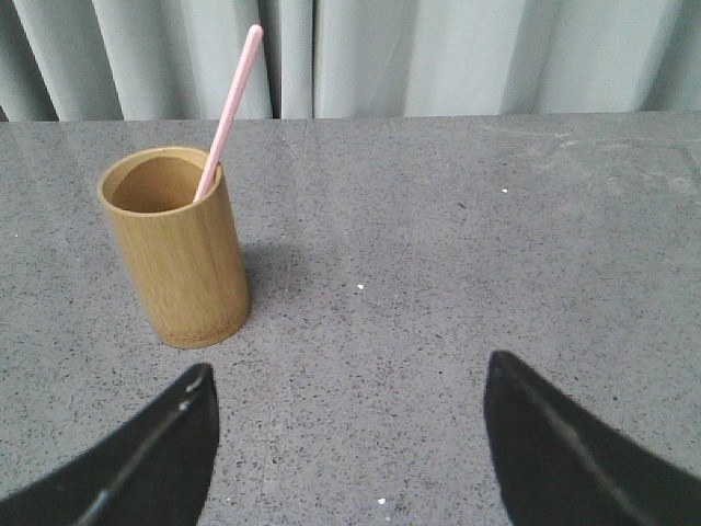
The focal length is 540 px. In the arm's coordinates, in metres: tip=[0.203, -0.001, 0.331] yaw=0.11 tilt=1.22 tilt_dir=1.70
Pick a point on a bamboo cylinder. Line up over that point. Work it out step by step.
Bamboo cylinder: at (179, 243)
Going straight down, the gripper lands: below the picture
Offset right in the picture ≈ -0.117 m
Offset up in the picture ≈ 0.192 m
Picture right, in the arm's axes = (cos(yaw), sin(yaw)) = (cos(0.11), sin(0.11)) = (0.994, 0.110)
Picture up, in the arm's axes = (-sin(yaw), cos(yaw)) = (-0.110, 0.994)
Move = offset right × picture right + offset up × picture up = -0.117 × (0.994, 0.110) + 0.192 × (-0.110, 0.994) = (-0.137, 0.178) m
New position = tip + move = (0.203, -0.001) + (-0.137, 0.178) = (0.066, 0.177) m
Distance to move = √((-0.137)² + 0.178²) = 0.225 m
Lined up before the move (within 0.02 m)? 0.225 ≥ 0.02, so no
